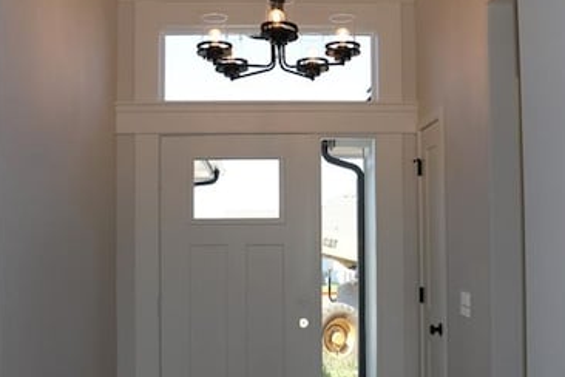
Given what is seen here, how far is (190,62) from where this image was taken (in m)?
3.56

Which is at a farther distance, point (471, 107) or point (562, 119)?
point (471, 107)

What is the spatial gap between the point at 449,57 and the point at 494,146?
26.8 inches

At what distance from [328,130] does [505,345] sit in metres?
1.59

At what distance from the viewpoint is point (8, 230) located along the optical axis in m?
1.86

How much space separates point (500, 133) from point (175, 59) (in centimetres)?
200

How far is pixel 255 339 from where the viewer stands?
3.40 metres

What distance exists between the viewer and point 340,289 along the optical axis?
3609mm

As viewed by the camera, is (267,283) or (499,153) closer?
(499,153)

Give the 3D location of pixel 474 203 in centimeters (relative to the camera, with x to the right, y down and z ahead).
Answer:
(88, 7, 267)

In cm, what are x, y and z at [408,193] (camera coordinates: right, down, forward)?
(75, 3, 349)

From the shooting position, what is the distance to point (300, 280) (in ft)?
11.3

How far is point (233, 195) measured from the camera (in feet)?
11.4

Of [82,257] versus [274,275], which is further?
[274,275]

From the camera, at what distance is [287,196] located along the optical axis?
3.47 metres

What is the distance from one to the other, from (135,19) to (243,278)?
169 centimetres

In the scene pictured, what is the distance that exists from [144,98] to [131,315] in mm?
1301

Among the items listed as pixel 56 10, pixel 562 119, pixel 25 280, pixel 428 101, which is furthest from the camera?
pixel 428 101

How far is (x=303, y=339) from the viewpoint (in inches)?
134

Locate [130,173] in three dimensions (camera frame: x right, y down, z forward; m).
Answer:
(-0.91, -0.09, 3.42)

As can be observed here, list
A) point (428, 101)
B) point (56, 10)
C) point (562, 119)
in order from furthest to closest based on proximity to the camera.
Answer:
point (428, 101) > point (56, 10) > point (562, 119)

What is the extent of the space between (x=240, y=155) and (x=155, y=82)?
2.20 ft

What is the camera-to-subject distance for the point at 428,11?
131 inches
